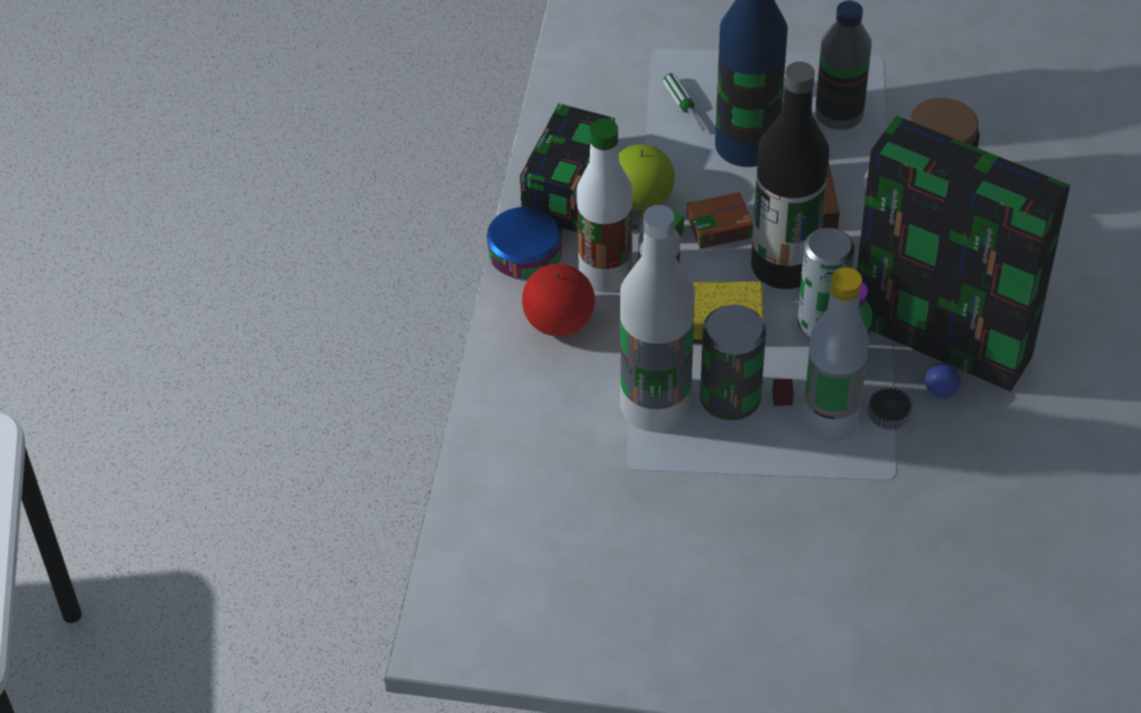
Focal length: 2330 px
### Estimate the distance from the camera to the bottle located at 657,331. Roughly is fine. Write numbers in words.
Two hundred thirty-five centimetres

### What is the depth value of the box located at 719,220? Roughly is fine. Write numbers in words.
Two hundred sixty-four centimetres

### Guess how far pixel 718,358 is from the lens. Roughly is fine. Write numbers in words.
Two hundred forty-one centimetres

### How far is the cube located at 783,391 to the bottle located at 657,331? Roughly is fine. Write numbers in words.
Twenty-one centimetres

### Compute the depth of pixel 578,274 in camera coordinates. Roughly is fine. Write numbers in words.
Two hundred fifty-four centimetres

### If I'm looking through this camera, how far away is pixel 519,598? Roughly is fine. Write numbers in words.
Two hundred thirty-six centimetres

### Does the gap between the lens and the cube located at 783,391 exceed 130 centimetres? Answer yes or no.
Yes

